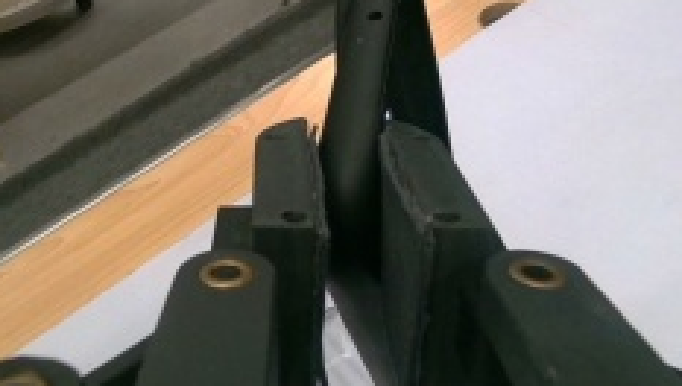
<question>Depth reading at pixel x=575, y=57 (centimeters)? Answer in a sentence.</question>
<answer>The depth is 50.3 centimeters.</answer>
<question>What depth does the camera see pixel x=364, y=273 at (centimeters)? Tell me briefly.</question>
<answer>9.8 centimeters, roughly.</answer>
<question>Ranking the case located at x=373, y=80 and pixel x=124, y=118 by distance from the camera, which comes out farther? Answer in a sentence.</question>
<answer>The more distant is pixel x=124, y=118.</answer>
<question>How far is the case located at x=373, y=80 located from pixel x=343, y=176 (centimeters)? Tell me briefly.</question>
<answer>Roughly 1.9 centimeters in a straight line.</answer>
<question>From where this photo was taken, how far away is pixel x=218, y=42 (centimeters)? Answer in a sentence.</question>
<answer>The depth is 161.8 centimeters.</answer>
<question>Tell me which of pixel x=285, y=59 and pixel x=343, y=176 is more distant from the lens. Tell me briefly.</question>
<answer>Farther: pixel x=285, y=59</answer>
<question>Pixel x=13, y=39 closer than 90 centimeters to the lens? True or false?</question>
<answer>false</answer>
